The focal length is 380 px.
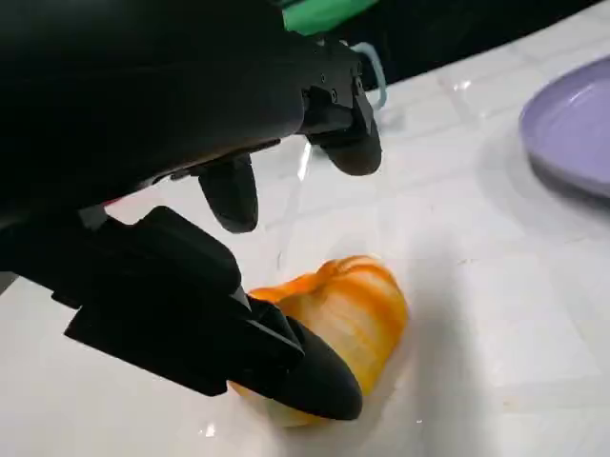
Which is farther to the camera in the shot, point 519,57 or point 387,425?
point 519,57

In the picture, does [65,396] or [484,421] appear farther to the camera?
[65,396]

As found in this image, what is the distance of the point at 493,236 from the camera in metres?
0.24

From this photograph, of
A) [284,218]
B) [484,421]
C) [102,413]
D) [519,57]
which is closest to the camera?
[484,421]

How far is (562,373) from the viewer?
0.16 meters

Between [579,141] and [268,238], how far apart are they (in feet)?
0.83

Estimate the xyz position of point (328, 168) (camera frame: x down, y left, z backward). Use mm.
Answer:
(-66, -19, -400)

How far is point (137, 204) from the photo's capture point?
1.782 feet

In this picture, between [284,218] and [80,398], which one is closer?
[80,398]

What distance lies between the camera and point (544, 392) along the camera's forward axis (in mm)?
158

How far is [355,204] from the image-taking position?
0.33 m

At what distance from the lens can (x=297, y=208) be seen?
359mm

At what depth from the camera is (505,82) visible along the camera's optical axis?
40.0 cm

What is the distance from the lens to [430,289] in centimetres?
22.5

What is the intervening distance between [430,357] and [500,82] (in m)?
0.34

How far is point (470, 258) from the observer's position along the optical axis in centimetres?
23.2

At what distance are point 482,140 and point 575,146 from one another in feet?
0.26

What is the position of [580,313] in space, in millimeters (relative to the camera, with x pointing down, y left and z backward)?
(40, -130, -178)

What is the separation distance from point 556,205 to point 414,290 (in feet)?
0.35

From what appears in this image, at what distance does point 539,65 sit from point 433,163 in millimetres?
196

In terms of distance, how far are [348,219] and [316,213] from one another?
3.6 centimetres

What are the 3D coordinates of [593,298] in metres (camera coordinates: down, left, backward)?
(0.034, -0.138, -0.181)

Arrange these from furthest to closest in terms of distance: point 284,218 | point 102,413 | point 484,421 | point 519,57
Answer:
point 519,57 → point 284,218 → point 102,413 → point 484,421
